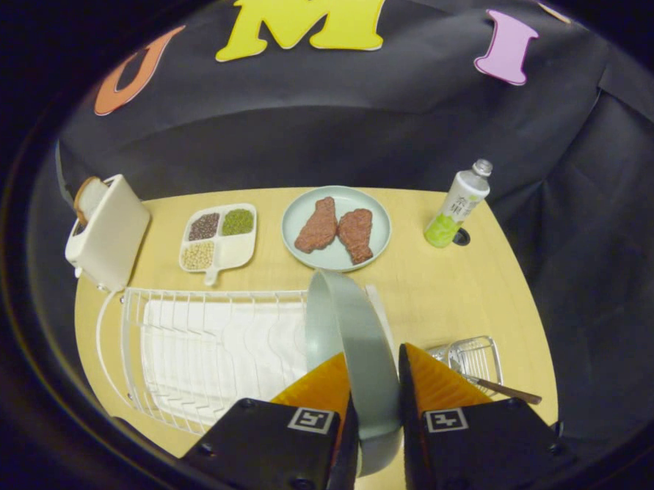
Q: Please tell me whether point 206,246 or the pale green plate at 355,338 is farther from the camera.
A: point 206,246
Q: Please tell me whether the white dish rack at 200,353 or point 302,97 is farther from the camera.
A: point 302,97
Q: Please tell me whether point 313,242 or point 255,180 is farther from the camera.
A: point 255,180
